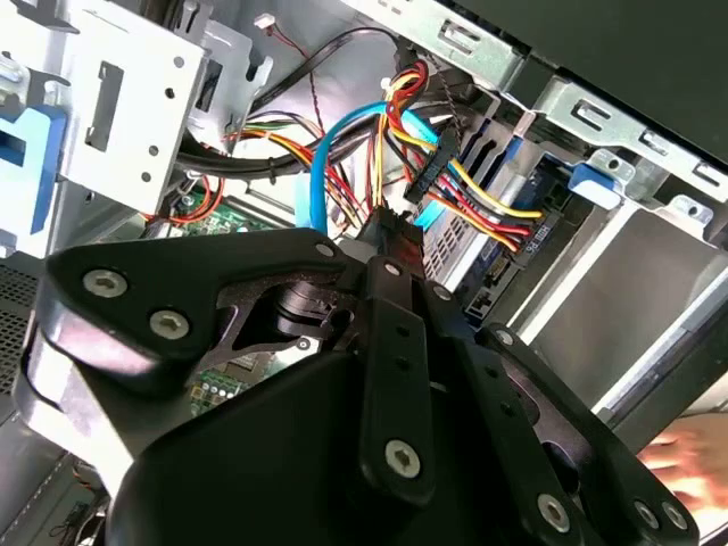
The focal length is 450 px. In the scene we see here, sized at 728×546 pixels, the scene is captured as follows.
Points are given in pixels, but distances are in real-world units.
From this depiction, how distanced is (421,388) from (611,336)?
19.0cm

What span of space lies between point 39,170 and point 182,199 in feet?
0.537

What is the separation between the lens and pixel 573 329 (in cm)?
26.3

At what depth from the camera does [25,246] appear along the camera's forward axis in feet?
0.557

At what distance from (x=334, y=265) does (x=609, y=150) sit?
108 millimetres

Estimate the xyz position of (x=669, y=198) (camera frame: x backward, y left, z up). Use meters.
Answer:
(-0.162, -0.112, 0.026)

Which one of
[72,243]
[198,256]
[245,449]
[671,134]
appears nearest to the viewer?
[245,449]

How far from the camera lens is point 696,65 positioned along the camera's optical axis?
0.129 metres

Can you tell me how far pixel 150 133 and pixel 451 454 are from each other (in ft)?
0.450

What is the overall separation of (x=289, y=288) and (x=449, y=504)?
0.197ft

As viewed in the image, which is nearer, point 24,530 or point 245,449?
point 245,449

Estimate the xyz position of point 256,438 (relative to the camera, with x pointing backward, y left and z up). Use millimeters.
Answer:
(-65, 15, -24)

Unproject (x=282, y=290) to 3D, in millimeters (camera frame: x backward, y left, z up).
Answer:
(-109, 19, -5)

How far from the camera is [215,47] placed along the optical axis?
0.233 metres

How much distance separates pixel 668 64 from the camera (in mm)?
129

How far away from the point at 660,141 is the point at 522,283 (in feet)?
0.225

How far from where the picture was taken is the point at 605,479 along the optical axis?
3.48 inches

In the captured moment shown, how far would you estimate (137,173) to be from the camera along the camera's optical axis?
0.512 feet

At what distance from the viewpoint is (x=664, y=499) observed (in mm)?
88

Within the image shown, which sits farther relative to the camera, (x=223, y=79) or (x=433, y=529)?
(x=223, y=79)

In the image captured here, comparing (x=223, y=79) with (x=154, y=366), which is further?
(x=223, y=79)

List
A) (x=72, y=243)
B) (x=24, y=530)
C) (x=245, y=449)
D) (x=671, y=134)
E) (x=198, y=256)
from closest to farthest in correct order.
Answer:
(x=245, y=449), (x=198, y=256), (x=671, y=134), (x=72, y=243), (x=24, y=530)

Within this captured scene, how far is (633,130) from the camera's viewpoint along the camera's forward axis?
0.461ft
